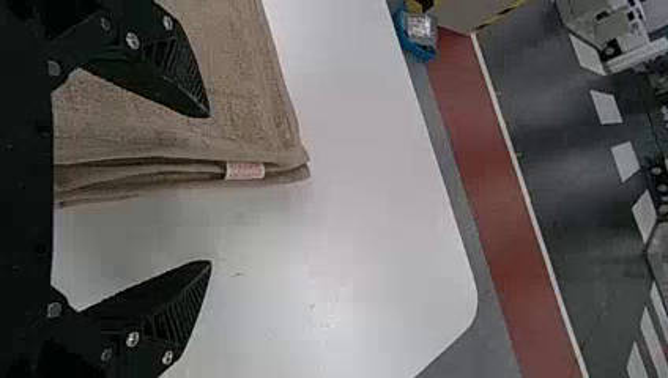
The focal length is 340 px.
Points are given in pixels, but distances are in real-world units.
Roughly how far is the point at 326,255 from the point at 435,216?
16.0 centimetres

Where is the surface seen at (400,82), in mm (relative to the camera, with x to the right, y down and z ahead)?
(72, -122, 397)

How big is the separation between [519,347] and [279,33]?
2.434m

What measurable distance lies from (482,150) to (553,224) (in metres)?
1.159

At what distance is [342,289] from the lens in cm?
27.3

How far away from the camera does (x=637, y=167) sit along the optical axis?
6.073m

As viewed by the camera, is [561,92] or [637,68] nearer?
[561,92]

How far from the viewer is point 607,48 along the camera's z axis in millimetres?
6830

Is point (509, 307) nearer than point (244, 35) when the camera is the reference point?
No

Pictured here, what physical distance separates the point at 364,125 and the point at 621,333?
14.091 feet

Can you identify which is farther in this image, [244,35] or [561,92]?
[561,92]

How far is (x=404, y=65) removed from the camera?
0.410 m

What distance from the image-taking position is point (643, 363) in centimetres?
344.6

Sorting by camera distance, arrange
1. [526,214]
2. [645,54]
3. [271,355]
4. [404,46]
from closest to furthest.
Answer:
1. [271,355]
2. [404,46]
3. [526,214]
4. [645,54]

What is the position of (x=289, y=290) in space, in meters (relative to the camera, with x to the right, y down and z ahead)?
(-0.035, 0.073, 0.243)

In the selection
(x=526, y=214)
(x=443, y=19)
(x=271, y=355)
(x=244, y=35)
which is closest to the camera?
(x=271, y=355)

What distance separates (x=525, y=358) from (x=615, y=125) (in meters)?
5.545

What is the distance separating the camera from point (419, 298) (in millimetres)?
329

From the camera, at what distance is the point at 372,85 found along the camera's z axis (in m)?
0.363

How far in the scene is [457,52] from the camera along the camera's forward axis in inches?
98.28

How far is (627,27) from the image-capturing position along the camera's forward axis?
6358 mm

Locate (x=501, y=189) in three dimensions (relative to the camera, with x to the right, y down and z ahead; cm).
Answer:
(115.7, 1.6, 242.5)

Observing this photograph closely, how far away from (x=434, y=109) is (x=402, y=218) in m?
1.874
